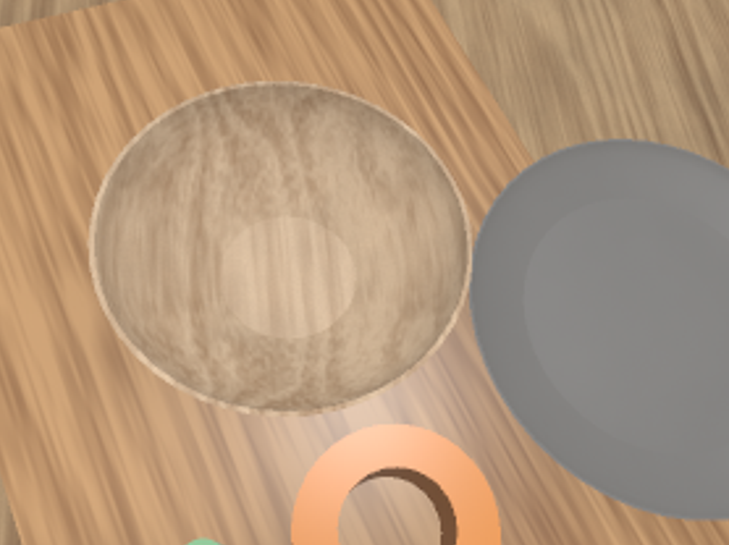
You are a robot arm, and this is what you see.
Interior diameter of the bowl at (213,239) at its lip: 104 millimeters
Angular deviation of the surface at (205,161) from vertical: 48°
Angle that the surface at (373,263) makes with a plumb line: 57°
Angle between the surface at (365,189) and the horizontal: 38°
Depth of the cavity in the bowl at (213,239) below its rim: 29 millimeters
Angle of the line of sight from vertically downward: 27°
